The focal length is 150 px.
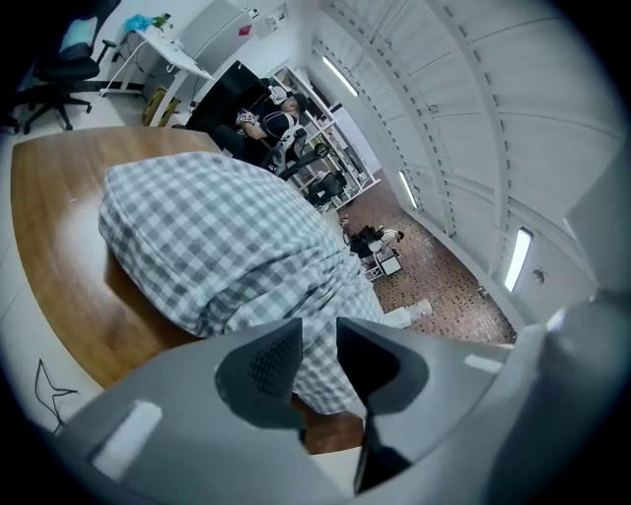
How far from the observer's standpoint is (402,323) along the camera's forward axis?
2.344 metres

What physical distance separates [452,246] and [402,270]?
1413 millimetres

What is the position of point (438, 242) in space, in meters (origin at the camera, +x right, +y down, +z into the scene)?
(3.138, -0.173, 3.236)

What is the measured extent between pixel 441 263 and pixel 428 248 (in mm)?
589

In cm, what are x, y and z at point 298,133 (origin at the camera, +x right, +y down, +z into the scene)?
(-16.2, -99.2, 108.8)

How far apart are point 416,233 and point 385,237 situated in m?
1.264

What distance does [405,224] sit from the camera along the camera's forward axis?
427.8 cm

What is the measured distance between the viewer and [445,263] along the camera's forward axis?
2801 mm

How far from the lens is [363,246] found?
11.909ft

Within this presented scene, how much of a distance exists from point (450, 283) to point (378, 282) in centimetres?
167.1

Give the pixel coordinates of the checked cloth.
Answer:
(217, 247)

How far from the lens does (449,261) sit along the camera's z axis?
9.077 ft

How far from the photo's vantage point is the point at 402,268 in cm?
342.1

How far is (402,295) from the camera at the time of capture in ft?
9.823

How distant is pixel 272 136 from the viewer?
1.076 m
